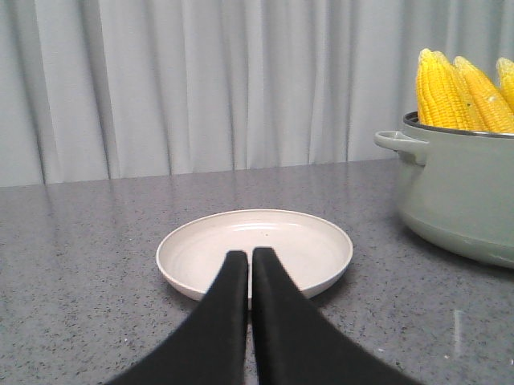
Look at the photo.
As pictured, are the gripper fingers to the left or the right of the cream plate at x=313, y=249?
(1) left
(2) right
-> 1
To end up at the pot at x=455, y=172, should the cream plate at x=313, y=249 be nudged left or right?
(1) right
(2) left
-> 1
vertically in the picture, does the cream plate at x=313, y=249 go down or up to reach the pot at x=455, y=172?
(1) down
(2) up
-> 2
